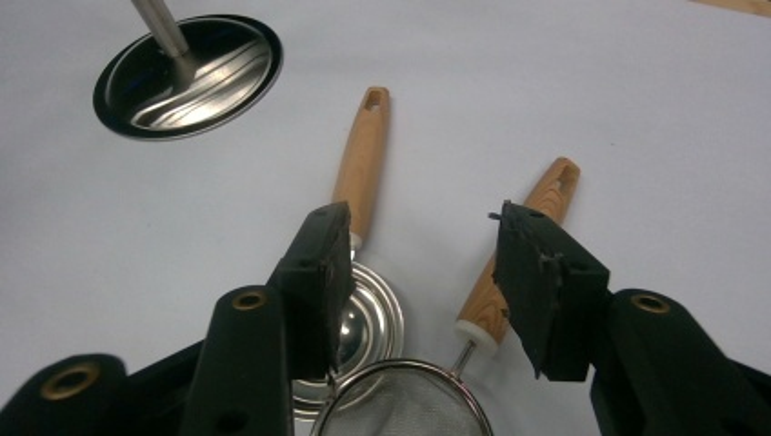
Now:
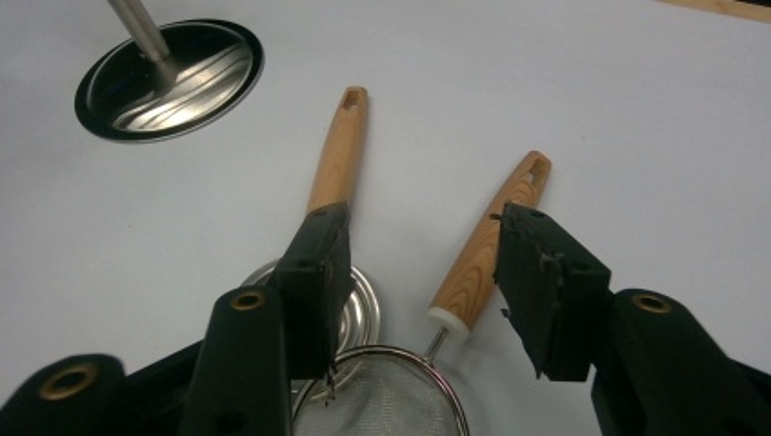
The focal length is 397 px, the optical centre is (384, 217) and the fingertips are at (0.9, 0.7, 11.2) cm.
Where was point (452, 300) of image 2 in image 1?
[480, 314]
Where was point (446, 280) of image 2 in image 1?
[473, 292]
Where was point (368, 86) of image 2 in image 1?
[390, 86]
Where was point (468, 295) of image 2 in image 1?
[496, 308]
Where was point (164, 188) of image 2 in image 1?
[182, 187]
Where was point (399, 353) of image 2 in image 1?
[424, 366]
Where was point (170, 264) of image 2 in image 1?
[188, 266]
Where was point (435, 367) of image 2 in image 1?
[462, 382]
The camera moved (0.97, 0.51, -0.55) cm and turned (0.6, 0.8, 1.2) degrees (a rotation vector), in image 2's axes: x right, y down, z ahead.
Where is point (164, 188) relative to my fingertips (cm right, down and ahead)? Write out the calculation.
In image 1: (182, 187)
Lens distortion: small
Corrected for the turn = (182, 187) rotated by (-0.6, -0.8, -1.2) degrees = (175, 195)
Shift in x = 175 − 164 = 11 px
Pixels from centre = 175 − 384 = -209 px
Depth = (focal length × move right − pixels from centre × move ahead) ÷ shift = (397 × 0.97 − (-209) × (-0.55)) ÷ 11 = (385.09 − 114.95) ÷ 11 = 270.14 ÷ 11 = 24.6 cm
Right of the camera = (x − centre x) × depth ÷ focal length = (164 − 384) × 24.6 ÷ 397 = -13.6 cm
Down from the camera = (y − centre y) × depth ÷ focal length = (188 − 217) × 24.6 ÷ 397 = -1.8 cm
From the fingertips = (right, down, depth) − fingertips = (-13.6, -1.8, 24.6) − (0.9, 0.7, 11.2) = (-14.5, -2.5, 13.4) cm
Between the fingers? no
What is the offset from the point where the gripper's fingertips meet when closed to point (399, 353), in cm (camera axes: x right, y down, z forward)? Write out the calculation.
In image 1: (424, 366)
Lens distortion: small
Corrected for the turn = (424, 366) rotated by (-0.6, -0.8, -1.2) degrees = (422, 370)
Shift in x = 422 − 399 = 23 px
Pixels from centre = 422 − 384 = 38 px
Depth = (focal length × move right − pixels from centre × move ahead) ÷ shift = (397 × 0.97 − 38 × (-0.55)) ÷ 23 = (385.09 − (-20.9)) ÷ 23 = 405.99 ÷ 23 = 17.7 cm
Right of the camera = (x − centre x) × depth ÷ focal length = (399 − 384) × 17.7 ÷ 397 = 0.7 cm
Down from the camera = (y − centre y) × depth ÷ focal length = (353 − 217) × 17.7 ÷ 397 = 6.1 cm
From the fingertips = (right, down, depth) − fingertips = (0.7, 6.1, 17.7) − (0.9, 0.7, 11.2) = (-0.2, 5.4, 6.5) cm
Between the fingers? no
